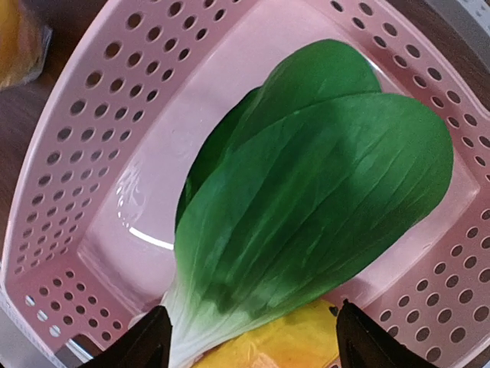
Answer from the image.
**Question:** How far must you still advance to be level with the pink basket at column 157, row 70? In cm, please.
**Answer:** 7.4

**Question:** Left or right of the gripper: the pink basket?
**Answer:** left

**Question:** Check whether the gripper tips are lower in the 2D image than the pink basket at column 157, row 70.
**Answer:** yes

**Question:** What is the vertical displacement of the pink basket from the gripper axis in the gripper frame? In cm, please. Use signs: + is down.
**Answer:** -9.1

